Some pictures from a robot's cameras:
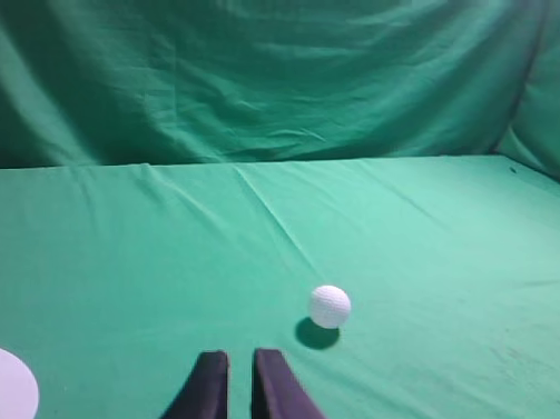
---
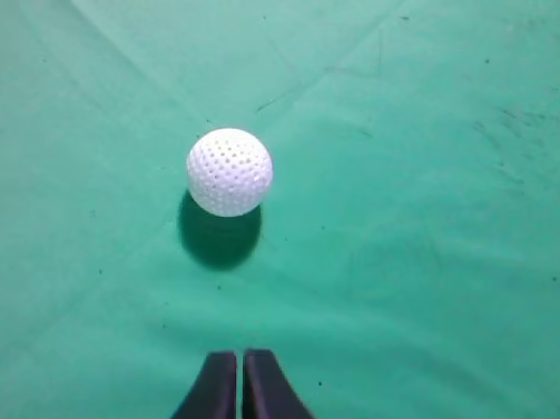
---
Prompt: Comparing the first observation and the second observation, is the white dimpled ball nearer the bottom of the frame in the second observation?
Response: no

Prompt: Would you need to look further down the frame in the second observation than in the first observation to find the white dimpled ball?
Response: no

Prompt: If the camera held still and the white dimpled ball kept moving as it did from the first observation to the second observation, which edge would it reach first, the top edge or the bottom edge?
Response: the top edge

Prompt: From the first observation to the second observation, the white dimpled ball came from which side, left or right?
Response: right

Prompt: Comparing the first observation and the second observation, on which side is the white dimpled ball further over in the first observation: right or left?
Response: right

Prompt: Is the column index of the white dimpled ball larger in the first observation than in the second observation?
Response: yes

